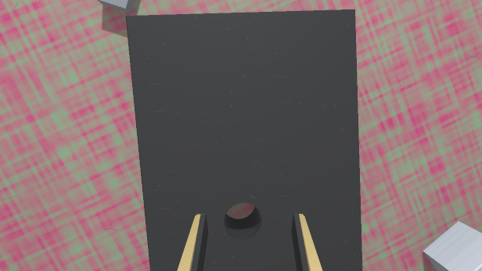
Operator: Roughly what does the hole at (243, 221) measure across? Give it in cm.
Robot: 2
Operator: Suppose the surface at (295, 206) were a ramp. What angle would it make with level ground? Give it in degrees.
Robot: 0
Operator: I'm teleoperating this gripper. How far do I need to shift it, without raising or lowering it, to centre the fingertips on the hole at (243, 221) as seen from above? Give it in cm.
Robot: 1
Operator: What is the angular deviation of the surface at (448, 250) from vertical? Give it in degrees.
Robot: 0
